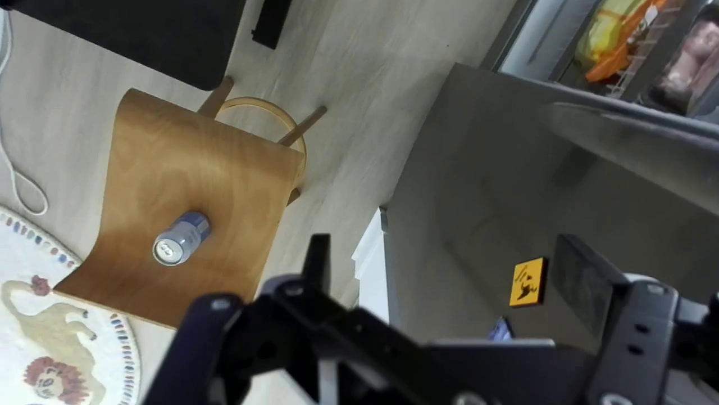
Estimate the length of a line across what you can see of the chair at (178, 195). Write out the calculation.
True size ≈ 35.3 cm
Edge pixels: (107, 170), (276, 230)
Size in pixels = √((276 - 107)² + (230 - 170)²) = 179 px
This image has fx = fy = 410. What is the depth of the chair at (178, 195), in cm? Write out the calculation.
Depth = focal length × true size / size in pixels = 410 × 35.3 / 179 = 80.9 cm
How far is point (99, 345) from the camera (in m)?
1.889
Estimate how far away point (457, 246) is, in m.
0.703
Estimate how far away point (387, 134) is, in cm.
146.7
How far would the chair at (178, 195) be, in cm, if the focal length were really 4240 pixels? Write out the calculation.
Depth = focal length × true size / size in pixels = 4240 × 35.3 / 179 = 836.2 cm
